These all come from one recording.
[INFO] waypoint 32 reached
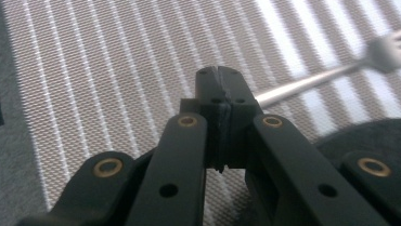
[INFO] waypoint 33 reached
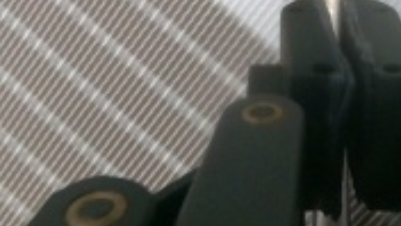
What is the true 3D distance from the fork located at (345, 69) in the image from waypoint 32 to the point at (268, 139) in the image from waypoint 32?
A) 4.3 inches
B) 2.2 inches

A)

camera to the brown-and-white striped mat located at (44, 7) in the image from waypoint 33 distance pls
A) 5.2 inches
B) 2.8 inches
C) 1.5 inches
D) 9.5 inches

A)

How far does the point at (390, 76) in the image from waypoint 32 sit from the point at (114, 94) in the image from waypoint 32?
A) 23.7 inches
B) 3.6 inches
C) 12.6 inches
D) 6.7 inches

D)

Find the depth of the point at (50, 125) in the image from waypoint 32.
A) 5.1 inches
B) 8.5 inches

A)

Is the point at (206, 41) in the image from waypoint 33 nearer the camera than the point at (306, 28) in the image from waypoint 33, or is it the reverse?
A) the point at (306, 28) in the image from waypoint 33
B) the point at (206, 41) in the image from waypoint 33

A)

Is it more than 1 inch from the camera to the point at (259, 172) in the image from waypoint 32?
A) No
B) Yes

B)

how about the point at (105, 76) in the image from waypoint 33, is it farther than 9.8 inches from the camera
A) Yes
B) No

B)

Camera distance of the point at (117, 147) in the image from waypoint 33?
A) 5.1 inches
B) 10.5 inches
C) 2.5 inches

A)

